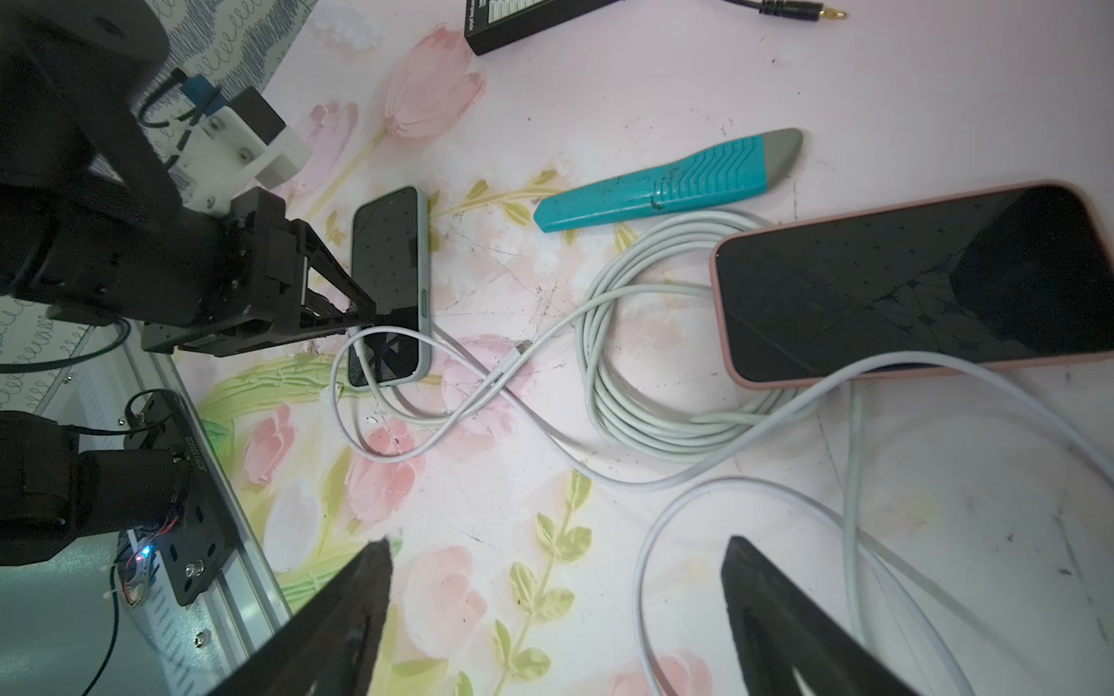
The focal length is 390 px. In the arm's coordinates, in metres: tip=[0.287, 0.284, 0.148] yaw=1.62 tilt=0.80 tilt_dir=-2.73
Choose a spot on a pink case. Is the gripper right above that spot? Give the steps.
Pink case: pixel (904, 283)
Spot straight below the gripper: (638, 504)
Gap right in the image ≈ 0.131 m
Gap up in the image ≈ 0.097 m
Image right, in the arm's axes = (cos(yaw), sin(yaw)) = (cos(1.62), sin(1.62)) = (-0.049, 0.999)
Image up, in the arm's axes = (-sin(yaw), cos(yaw)) = (-0.999, -0.049)
Move = gap right · image right + gap up · image up = 0.131 · (-0.049, 0.999) + 0.097 · (-0.999, -0.049) = (-0.103, 0.126) m
Target = tip + move = (0.287, 0.284) + (-0.103, 0.126) = (0.184, 0.410) m
Length of the move = √((-0.103)² + 0.126²) = 0.163 m
Lined up (within 0.02 m)? 0.163 ≥ 0.02, so no
